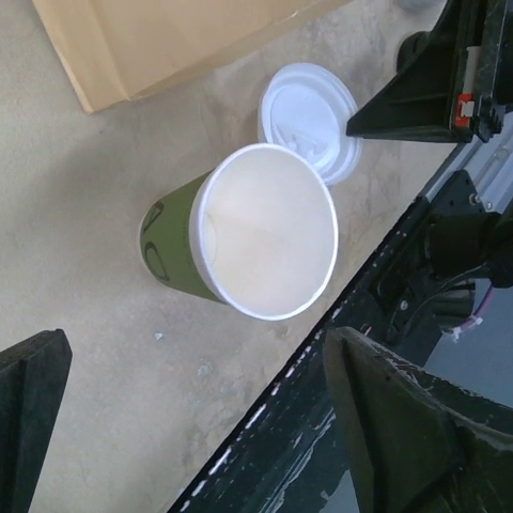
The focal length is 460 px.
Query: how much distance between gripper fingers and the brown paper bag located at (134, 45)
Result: Something like 15.0 centimetres.
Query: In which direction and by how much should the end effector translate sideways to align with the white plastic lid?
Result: About 7.4 centimetres right, I think.
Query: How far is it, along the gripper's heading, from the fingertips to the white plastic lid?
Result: Something like 24.4 centimetres.
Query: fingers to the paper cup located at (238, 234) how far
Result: Distance is 17.3 centimetres.
